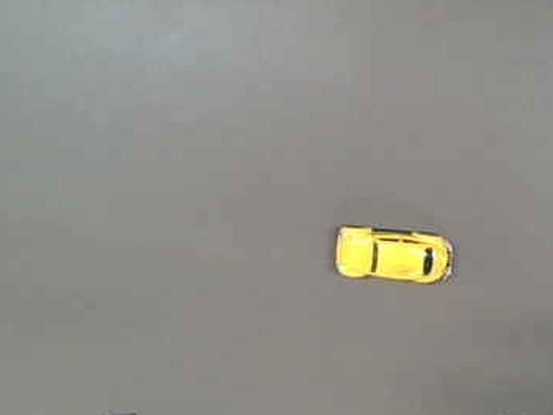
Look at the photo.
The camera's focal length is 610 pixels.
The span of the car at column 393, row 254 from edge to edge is 0.046 m.
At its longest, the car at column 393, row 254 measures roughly 0.109 m.
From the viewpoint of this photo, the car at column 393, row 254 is 0.561 m away.
